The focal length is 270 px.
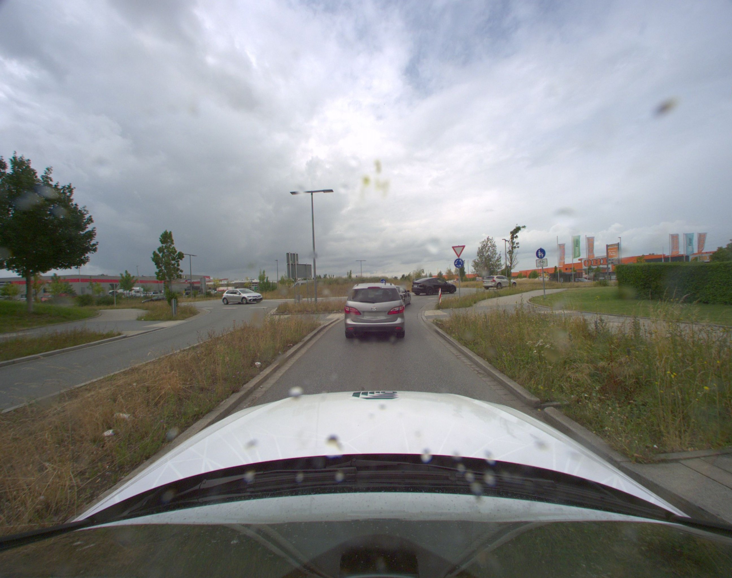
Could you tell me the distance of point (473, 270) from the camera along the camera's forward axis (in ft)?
215

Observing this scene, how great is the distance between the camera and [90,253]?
1600 centimetres

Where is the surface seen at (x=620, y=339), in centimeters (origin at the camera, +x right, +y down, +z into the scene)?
(370, 77, 407)

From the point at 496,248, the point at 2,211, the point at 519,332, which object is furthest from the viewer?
the point at 496,248

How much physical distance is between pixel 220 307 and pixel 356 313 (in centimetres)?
1985

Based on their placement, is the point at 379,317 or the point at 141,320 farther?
the point at 141,320

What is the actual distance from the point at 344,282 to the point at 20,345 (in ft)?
89.2

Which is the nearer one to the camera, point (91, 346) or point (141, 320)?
point (91, 346)

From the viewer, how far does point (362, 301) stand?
24.4ft

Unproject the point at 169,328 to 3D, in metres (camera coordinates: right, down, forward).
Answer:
(-9.15, 1.82, 12.40)

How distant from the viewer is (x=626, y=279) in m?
13.2

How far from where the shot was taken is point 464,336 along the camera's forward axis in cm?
678

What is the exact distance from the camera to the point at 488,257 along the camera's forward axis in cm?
6589

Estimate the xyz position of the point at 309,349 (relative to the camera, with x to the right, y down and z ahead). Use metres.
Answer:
(-1.46, 1.46, 6.51)

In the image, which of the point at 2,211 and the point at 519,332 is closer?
the point at 519,332

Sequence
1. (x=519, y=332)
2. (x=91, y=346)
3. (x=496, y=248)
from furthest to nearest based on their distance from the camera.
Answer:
(x=496, y=248) > (x=91, y=346) > (x=519, y=332)

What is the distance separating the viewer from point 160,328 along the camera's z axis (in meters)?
12.2

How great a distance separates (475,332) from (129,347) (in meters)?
9.88

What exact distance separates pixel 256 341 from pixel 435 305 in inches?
495

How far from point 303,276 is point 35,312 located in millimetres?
14079

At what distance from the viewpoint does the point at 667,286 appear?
1122 cm

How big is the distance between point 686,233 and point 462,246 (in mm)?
72346

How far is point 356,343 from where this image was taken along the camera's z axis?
7296mm
